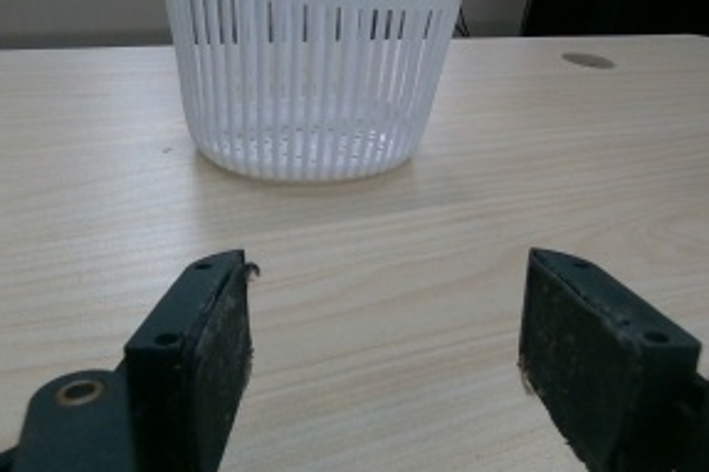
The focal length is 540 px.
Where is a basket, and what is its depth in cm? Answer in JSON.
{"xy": [312, 33], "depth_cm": 22.0}
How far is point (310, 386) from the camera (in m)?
0.163
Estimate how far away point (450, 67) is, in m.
0.487
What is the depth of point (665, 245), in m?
0.259
